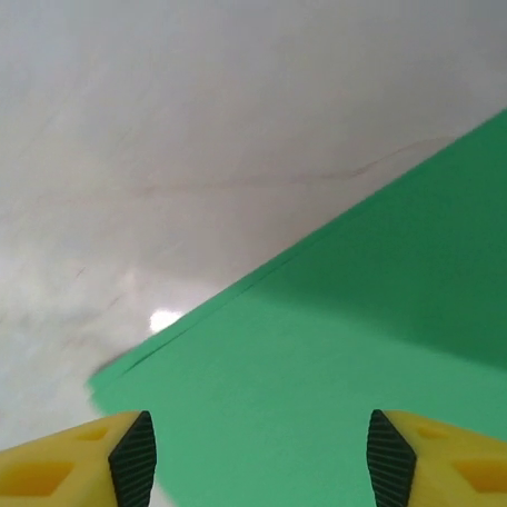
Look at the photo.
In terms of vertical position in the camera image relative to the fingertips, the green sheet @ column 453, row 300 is further up.
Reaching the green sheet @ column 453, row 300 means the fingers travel 4.9 cm right, 1.7 cm up and 2.7 cm forward.
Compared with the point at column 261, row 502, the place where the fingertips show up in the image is higher.
